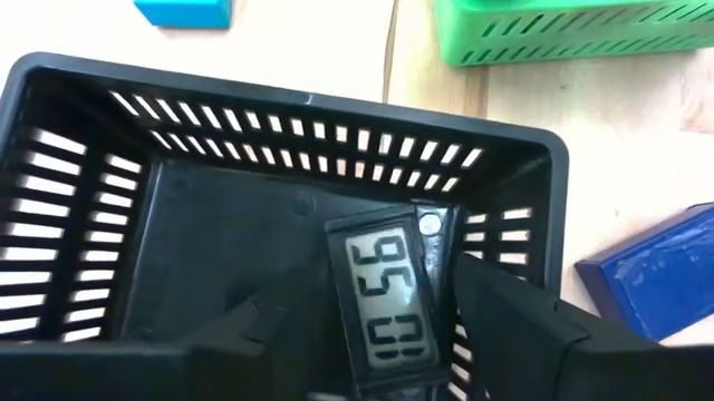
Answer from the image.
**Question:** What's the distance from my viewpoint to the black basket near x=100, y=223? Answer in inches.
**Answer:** 4.9 inches

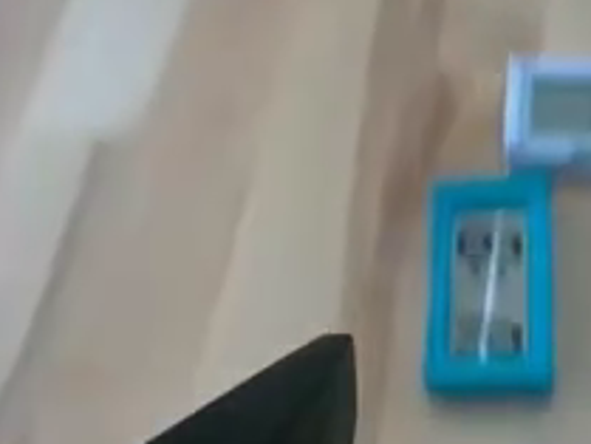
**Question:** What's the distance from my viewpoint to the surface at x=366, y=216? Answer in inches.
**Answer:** 11.1 inches

